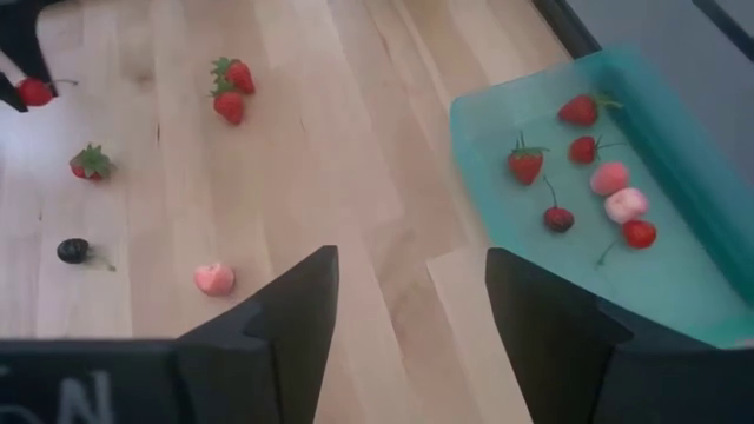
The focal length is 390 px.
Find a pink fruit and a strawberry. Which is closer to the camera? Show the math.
Pink fruit: pixel (213, 276), depth ≈ 34.0 cm
Strawberry: pixel (231, 70), depth ≈ 43.8 cm
Depths: 34.0 < 43.8
Closer: pink fruit
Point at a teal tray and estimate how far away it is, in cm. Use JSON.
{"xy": [681, 282], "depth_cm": 32.6}
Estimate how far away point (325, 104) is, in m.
0.44
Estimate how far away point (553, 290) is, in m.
0.08
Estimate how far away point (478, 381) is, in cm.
31.2
